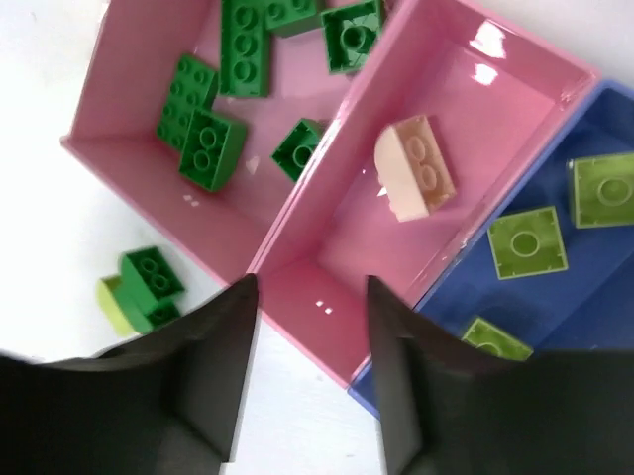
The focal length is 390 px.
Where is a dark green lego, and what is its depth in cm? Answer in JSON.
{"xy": [212, 150], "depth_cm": 25.8}
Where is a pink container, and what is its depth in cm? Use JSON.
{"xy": [498, 93], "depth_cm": 20.3}
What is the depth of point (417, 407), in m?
0.065
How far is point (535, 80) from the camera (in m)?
0.178
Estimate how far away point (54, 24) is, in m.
0.321
